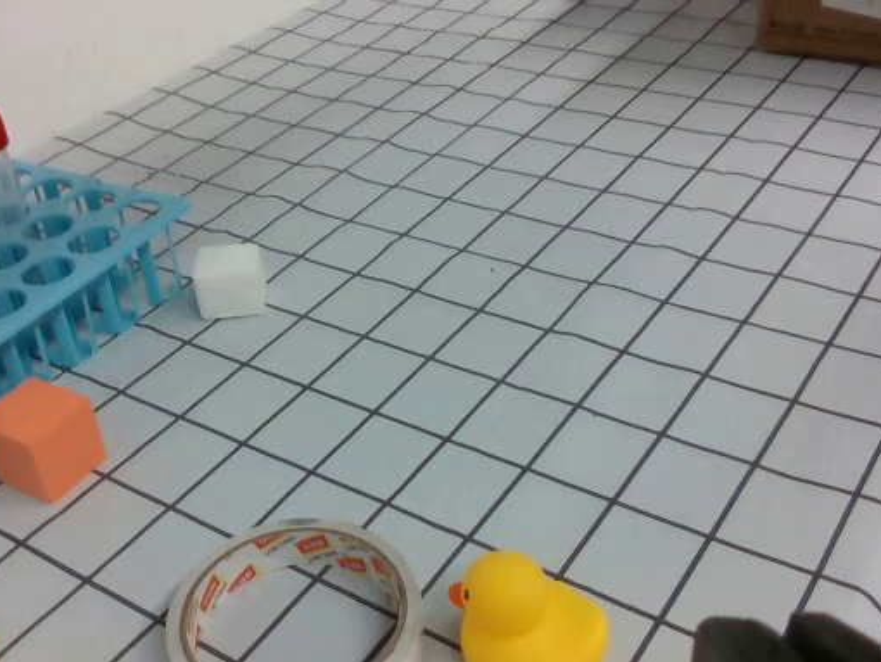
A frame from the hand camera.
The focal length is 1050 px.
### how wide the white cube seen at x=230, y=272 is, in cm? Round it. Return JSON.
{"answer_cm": 4}

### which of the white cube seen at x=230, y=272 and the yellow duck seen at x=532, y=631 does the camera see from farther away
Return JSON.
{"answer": "white cube"}

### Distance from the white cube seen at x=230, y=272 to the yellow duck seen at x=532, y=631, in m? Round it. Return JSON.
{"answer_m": 0.29}

